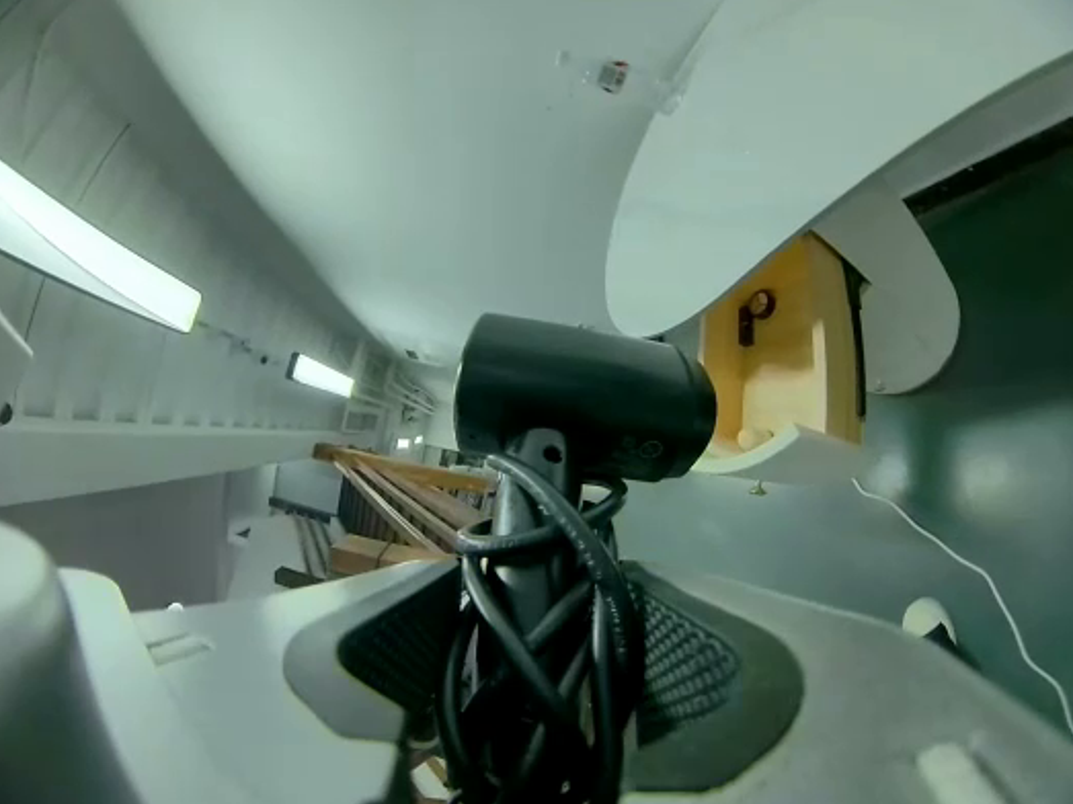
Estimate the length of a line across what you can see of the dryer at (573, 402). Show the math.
Actual span ~ 11.1 cm
Endpoints: (459, 381), (712, 428)
Apparent span = sqrt((712 - 459)**2 + (428 - 381)**2) = 257 px
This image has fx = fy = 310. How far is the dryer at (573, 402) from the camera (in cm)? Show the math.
Distance from the camera = focal length * actual span / apparent span = 310 * 11.1 / 257 = 13.4 cm
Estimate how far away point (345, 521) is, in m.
4.255
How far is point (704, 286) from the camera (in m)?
0.312
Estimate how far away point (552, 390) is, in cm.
12.4
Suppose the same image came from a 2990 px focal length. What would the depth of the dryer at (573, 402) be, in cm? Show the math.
Distance from the camera = focal length * actual span / apparent span = 2990 * 11.1 / 257 = 129.1 cm
